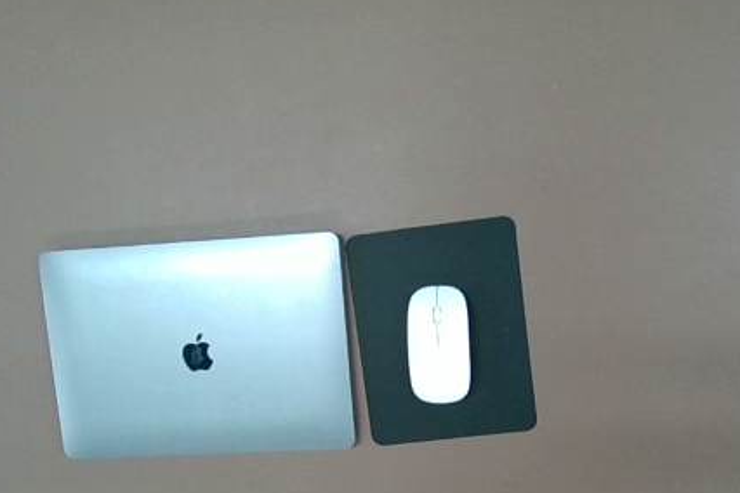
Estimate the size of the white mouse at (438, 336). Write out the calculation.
Physical size ≈ 11.1 cm
Opposite edges: (438, 285), (438, 403)
Size in pixels = 403 - 285 = 118 px
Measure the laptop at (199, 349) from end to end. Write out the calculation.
Physical size ≈ 30.3 cm
Opposite edges: (51, 360), (346, 339)
Size in pixels = sqrt((346 - 51)^2 + (360 - 339)^2) = 296 px
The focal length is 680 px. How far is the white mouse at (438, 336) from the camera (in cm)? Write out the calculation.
Distance = focal length * physical size / size in pixels = 680 * 11.1 / 118 = 64.0 cm
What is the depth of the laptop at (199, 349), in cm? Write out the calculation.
Distance = focal length * physical size / size in pixels = 680 * 30.3 / 296 = 69.6 cm
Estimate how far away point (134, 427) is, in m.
0.68
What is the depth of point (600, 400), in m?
0.65
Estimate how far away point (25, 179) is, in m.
0.66
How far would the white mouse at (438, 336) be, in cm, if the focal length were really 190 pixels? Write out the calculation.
Distance = focal length * physical size / size in pixels = 190 * 11.1 / 118 = 17.9 cm
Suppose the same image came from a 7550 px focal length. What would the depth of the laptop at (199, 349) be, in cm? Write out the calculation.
Distance = focal length * physical size / size in pixels = 7550 * 30.3 / 296 = 772.9 cm
